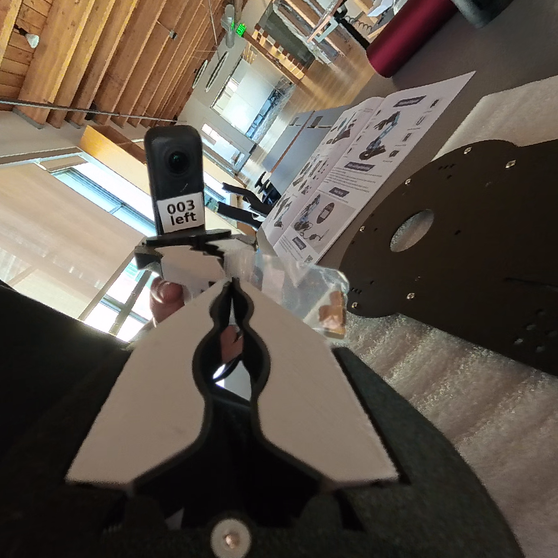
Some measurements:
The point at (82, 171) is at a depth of 14.8 feet.
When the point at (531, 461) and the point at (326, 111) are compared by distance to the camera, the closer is the point at (531, 461).
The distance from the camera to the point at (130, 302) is 9.7 feet.
